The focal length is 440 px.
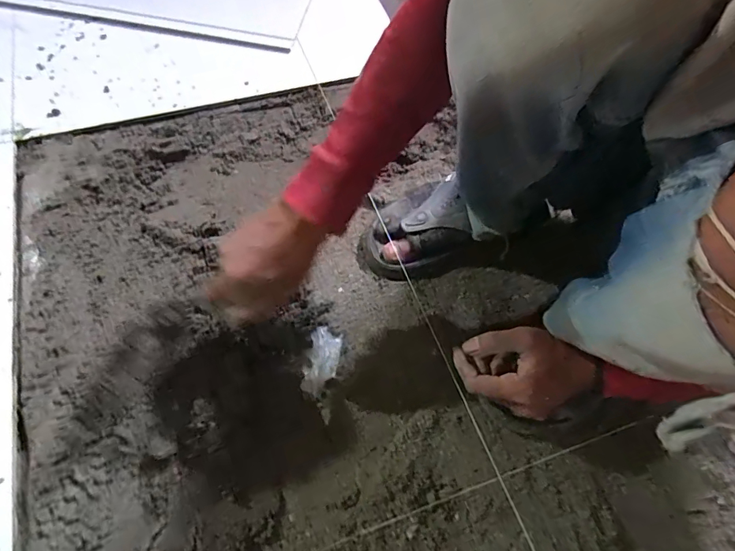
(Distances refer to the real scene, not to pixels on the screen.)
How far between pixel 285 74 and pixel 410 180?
0.261 metres

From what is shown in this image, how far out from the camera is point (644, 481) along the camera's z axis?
0.487 m

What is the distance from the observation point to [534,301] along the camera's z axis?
576 mm

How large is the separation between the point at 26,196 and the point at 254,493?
0.480 meters

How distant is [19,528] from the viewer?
1.337 feet

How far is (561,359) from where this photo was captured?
423mm

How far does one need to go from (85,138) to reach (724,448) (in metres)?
0.900

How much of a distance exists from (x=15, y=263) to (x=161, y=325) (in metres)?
0.258

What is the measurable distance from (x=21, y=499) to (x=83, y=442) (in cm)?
6.8

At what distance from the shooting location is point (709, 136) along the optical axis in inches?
8.88

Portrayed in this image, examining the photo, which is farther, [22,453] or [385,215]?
[385,215]

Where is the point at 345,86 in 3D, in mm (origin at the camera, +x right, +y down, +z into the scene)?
(-34, -298, 690)

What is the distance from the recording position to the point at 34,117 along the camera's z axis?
623mm

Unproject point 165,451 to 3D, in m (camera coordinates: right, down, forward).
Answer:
(-0.196, 0.171, 0.426)

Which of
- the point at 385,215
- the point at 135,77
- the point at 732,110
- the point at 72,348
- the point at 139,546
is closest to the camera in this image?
the point at 732,110

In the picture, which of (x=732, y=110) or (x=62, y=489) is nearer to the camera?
(x=732, y=110)

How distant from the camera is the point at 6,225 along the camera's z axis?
1.817 feet

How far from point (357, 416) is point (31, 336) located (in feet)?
1.230

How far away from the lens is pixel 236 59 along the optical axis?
0.685m

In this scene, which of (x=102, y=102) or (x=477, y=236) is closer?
(x=477, y=236)

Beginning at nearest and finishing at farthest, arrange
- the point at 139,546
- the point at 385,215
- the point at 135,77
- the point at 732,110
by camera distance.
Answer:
the point at 732,110 < the point at 139,546 < the point at 385,215 < the point at 135,77

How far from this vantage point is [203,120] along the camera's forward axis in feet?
2.121

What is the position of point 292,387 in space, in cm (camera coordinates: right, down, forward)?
(-8.7, 13.1, 51.1)
